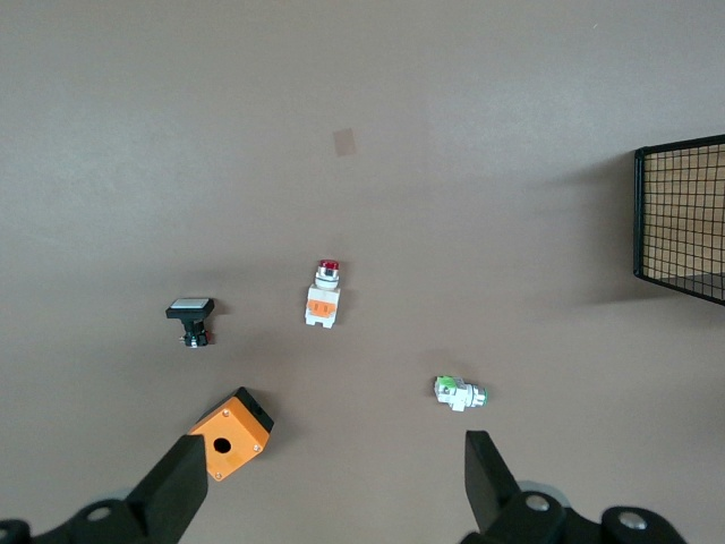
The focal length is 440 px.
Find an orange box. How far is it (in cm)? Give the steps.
Location: (235, 430)
Edges: (212, 408), (250, 459)
Size in pixels = √((250 − 212)² + (459 − 408)²) = 64 px
True size ≈ 7.8 cm
Depth = focal length × true size ÷ size in pixels = 440 × 7.8 ÷ 64 = 53.6 cm
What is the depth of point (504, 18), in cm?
49.3
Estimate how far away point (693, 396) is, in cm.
57.9
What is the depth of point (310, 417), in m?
0.596
